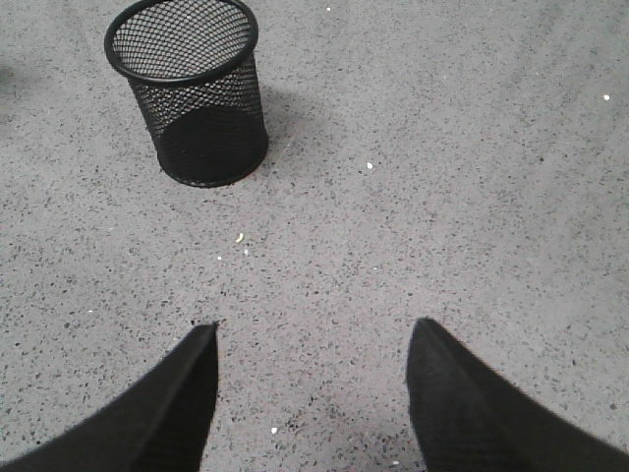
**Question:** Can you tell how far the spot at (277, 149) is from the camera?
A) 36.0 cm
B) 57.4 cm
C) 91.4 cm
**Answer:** A

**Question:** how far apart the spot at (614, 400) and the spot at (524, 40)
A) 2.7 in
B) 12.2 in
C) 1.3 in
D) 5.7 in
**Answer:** B

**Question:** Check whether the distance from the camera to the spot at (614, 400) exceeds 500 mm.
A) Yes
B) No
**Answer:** B

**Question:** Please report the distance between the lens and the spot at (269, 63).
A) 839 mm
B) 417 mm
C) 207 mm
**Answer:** B

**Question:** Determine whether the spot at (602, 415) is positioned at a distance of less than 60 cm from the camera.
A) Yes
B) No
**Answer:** A

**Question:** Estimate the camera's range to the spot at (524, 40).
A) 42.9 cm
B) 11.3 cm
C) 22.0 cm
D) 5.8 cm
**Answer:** A

